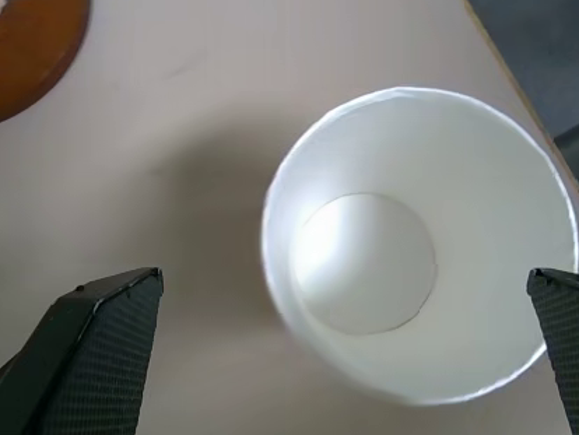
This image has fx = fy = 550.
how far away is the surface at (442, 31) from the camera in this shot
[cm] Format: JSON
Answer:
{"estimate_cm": 24.3}
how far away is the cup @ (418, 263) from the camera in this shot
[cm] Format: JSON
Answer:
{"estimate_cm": 22.3}
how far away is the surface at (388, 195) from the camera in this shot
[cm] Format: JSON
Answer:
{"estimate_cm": 21.9}
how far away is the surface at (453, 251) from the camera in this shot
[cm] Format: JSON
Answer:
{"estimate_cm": 20.5}
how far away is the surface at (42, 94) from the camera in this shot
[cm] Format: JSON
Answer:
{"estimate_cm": 21.7}
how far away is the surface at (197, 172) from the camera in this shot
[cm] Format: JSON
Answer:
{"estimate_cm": 22.3}
